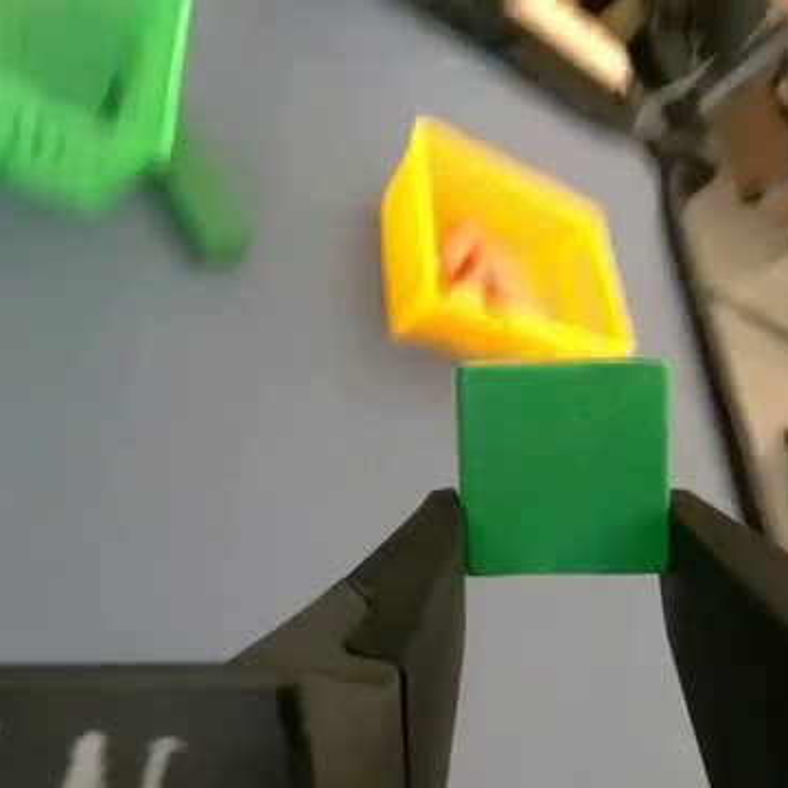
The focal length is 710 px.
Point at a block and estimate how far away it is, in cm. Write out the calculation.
Position in the image: (561, 423)
Opposite edges: (562, 364), (565, 572)
Span in pixels = sqrt((565 - 562)^2 + (572 - 364)^2) = 208 px
True span: about 2.8 cm
Distance = focal length * true span / span in pixels = 710 * 2.8 / 208 = 9.6 cm
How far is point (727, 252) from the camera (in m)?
3.107
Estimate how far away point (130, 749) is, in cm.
3.6
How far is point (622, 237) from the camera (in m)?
0.597
